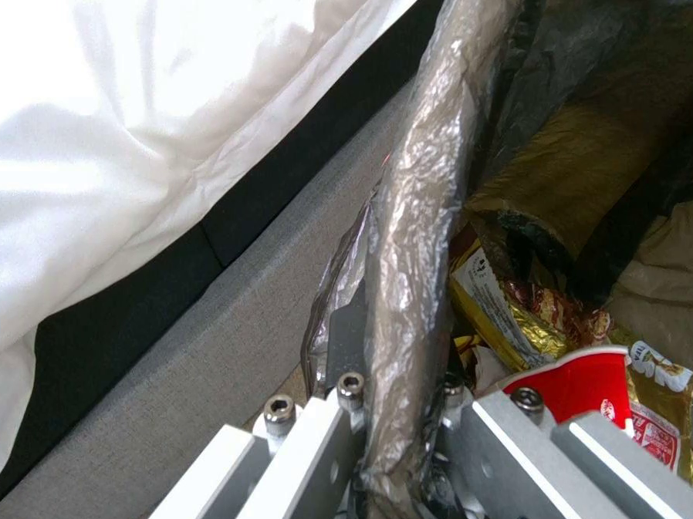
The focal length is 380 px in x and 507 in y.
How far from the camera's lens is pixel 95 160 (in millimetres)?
272

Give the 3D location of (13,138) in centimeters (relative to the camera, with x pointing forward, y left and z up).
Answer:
(24.2, 21.3, 5.8)

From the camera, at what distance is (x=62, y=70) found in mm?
262

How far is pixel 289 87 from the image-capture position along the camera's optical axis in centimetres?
36.5

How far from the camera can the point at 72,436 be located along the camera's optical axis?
0.365 meters

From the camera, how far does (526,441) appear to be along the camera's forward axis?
7.8 cm

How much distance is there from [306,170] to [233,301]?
13.8cm

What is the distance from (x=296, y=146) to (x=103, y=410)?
28.2 centimetres

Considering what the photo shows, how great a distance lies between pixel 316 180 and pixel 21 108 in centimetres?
26.5

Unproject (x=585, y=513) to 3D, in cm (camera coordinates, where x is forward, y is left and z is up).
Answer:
(6.4, -4.2, -3.3)

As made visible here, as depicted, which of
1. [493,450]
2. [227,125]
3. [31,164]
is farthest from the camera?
[227,125]

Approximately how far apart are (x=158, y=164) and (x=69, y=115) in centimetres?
6.1

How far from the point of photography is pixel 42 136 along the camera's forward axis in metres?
0.252

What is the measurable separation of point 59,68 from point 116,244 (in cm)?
9.7

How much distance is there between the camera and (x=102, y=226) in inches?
10.88

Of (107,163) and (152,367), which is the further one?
(152,367)

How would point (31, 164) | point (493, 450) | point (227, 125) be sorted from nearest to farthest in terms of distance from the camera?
point (493, 450) → point (31, 164) → point (227, 125)

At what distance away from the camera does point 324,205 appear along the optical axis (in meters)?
0.456

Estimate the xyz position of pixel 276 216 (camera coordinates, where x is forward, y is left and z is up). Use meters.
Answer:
(0.431, 0.079, 0.037)

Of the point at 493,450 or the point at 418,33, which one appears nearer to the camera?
the point at 493,450

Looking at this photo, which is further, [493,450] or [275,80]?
[275,80]

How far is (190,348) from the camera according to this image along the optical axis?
15.81 inches

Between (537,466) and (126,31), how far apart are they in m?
0.334
